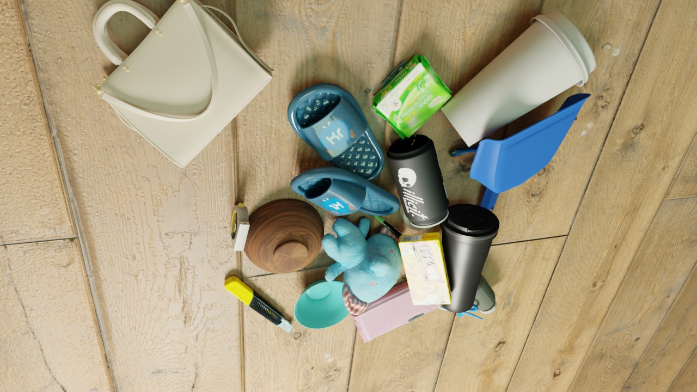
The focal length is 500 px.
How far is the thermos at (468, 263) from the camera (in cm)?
96.8
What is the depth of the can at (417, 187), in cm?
85.5
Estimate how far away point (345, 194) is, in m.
0.805
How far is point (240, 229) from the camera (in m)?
0.804
